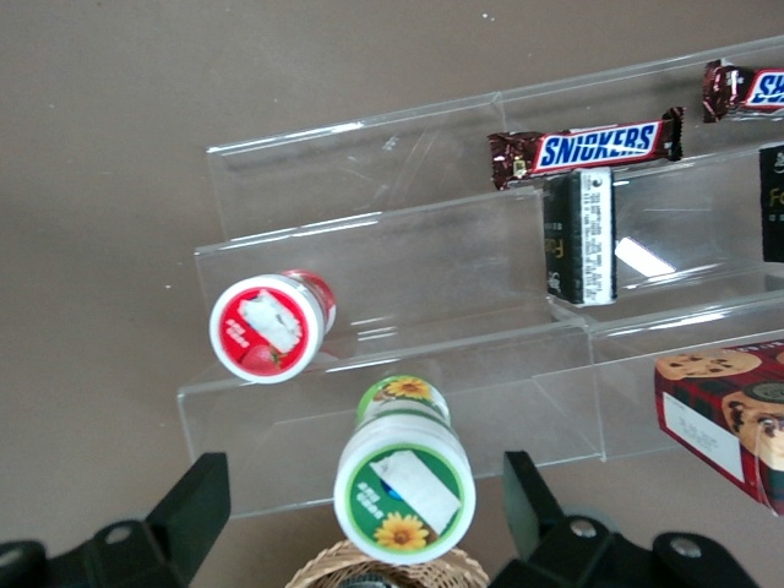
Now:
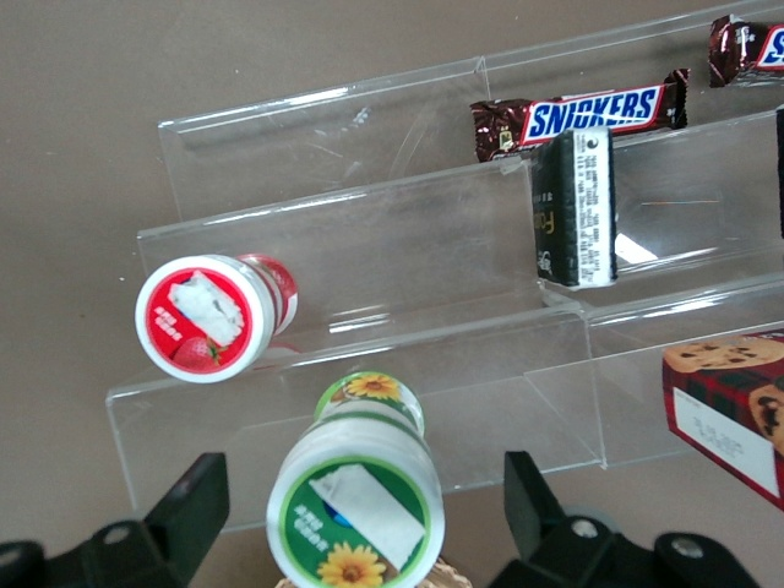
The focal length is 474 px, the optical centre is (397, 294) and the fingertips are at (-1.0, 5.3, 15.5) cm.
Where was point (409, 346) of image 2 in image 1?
[437, 354]
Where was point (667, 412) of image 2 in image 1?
[657, 412]
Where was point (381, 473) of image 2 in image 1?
[426, 457]
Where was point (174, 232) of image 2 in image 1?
[228, 249]
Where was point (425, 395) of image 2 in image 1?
[450, 394]
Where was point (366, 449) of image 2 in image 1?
[415, 439]
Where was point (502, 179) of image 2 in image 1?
[517, 206]
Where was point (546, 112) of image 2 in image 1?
[556, 144]
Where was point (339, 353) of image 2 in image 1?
[377, 359]
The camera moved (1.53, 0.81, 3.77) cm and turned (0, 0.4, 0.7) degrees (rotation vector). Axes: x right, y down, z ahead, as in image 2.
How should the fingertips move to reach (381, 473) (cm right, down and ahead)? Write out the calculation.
In image 1: (426, 457)
Lens distortion: small
Without the rotation = (426, 457) rotated by (0, -0.4, -0.7) degrees = (425, 457)
Disparity in x = 425 - 381 = 44 px
Pixels from centre = 425 - 397 = 28 px
Depth = (focal length * move right - pixels from centre * move ahead) / disparity = (474 * 1.53 - 28 * 3.77) / 44 = (725.22 - 105.56) / 44 = 619.66 / 44 = 14.1 cm
Right of the camera = (x - centre x) * depth / focal length = (381 - 397) * 14.1 / 474 = -0.5 cm
Down from the camera = (y - centre y) * depth / focal length = (473 - 294) * 14.1 / 474 = 5.3 cm
Offset = (right, down, depth) - fingertips = (-0.5, 5.3, 14.1) - (-1.0, 5.3, 15.5) = (0.5, 0.0, -1.4) cm
Between the fingers? yes
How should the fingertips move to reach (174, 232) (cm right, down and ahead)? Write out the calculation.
In image 1: (228, 249)
Lens distortion: small
Without the rotation = (228, 249) rotated by (0, -0.4, -0.7) degrees = (224, 251)
Disparity in x = 224 - 174 = 50 px
Pixels from centre = 224 - 397 = -173 px
Depth = (focal length * move right - pixels from centre * move ahead) / disparity = (474 * 1.53 - (-173) * 3.77) / 50 = (725.22 - (-652.21)) / 50 = 1377.43 / 50 = 27.5 cm
Right of the camera = (x - centre x) * depth / focal length = (174 - 397) * 27.5 / 474 = -12.9 cm
Down from the camera = (y - centre y) * depth / focal length = (232 - 294) * 27.5 / 474 = -3.6 cm
Offset = (right, down, depth) - fingertips = (-12.9, -3.6, 27.5) - (-1.0, 5.3, 15.5) = (-11.9, -8.9, 12.0) cm
Between the fingers? no
